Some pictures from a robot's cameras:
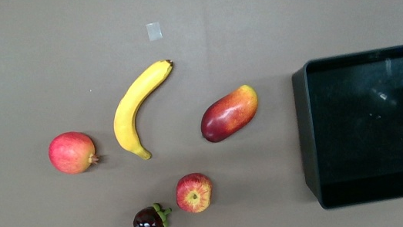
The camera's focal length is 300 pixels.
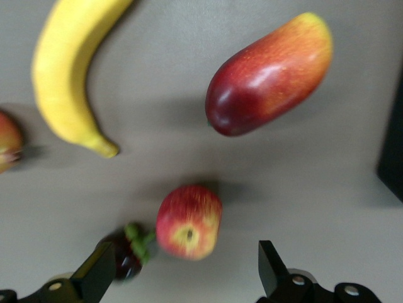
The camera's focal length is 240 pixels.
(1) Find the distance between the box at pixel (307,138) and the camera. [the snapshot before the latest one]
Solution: 51.3 cm
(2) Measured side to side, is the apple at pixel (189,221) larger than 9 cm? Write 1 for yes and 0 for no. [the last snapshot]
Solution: 0
